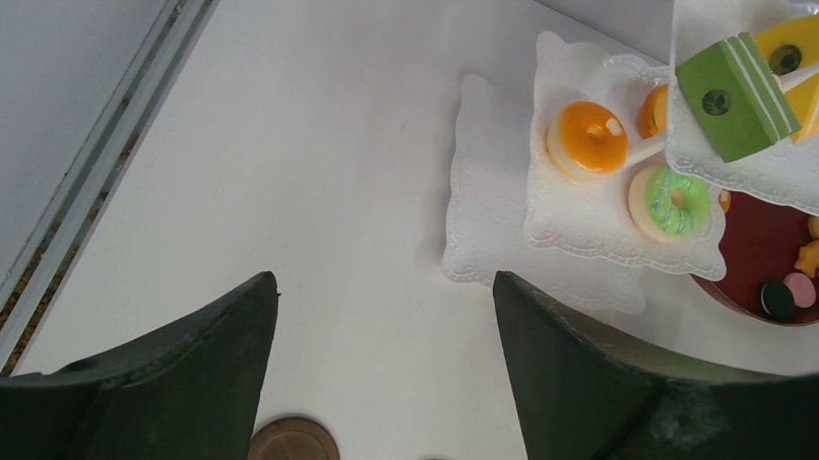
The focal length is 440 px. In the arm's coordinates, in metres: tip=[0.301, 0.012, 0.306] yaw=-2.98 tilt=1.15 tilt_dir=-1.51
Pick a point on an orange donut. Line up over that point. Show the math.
Orange donut: pixel (586, 136)
Spot straight below the gripper: (322, 323)
Error right in the picture: about 0.195 m
Error up in the picture: about 0.142 m
Picture right, in the arm's axes = (cos(yaw), sin(yaw)) = (cos(-2.98), sin(-2.98)) = (-0.987, -0.161)
Picture up, in the arm's axes = (-sin(yaw), cos(yaw)) = (0.161, -0.987)
Move = error right * picture right + error up * picture up = 0.195 * (-0.987, -0.161) + 0.142 * (0.161, -0.987) = (-0.170, -0.172) m
New position = tip + move = (0.301, 0.012) + (-0.170, -0.172) = (0.131, -0.160) m
Distance to move = sqrt((-0.170)^2 + (-0.172)^2) = 0.242 m
Lined up before moving (within 0.02 m)? 0.242 >= 0.02, so no
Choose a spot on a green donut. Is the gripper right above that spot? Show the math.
Green donut: pixel (680, 221)
Spot straight below the gripper: (322, 323)
Error right in the picture: about 0.281 m
Error up in the picture: about 0.077 m
Picture right, in the arm's axes = (cos(yaw), sin(yaw)) = (cos(-2.98), sin(-2.98)) = (-0.987, -0.161)
Picture up, in the arm's axes = (-sin(yaw), cos(yaw)) = (0.161, -0.987)
Move = error right * picture right + error up * picture up = 0.281 * (-0.987, -0.161) + 0.077 * (0.161, -0.987) = (-0.265, -0.121) m
New position = tip + move = (0.301, 0.012) + (-0.265, -0.121) = (0.036, -0.109) m
Distance to move = sqrt((-0.265)^2 + (-0.121)^2) = 0.291 m
Lined up (within 0.02 m)? 0.291 >= 0.02, so no
